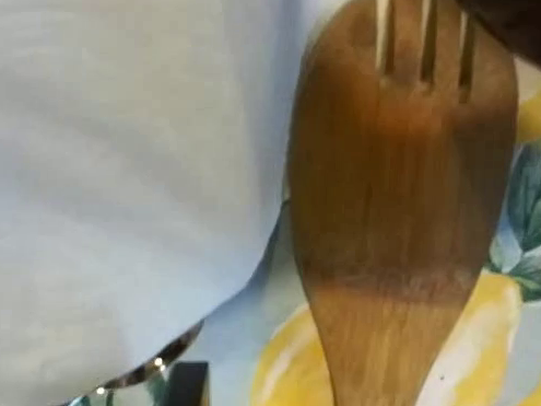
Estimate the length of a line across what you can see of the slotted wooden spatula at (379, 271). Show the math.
Physical span ≈ 5.2 cm
Edge pixels: (295, 256), (473, 288)
Span in pixels = √((473 − 295)² + (288 − 256)²) = 181 px
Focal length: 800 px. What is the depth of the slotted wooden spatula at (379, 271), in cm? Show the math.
Depth = focal length × physical span / span in pixels = 800 × 5.2 / 181 = 23.0 cm
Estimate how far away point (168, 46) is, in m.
0.157
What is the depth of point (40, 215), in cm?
15.2
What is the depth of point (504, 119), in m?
0.217
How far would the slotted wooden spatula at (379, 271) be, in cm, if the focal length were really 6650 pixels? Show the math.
Depth = focal length × physical span / span in pixels = 6650 × 5.2 / 181 = 191.0 cm
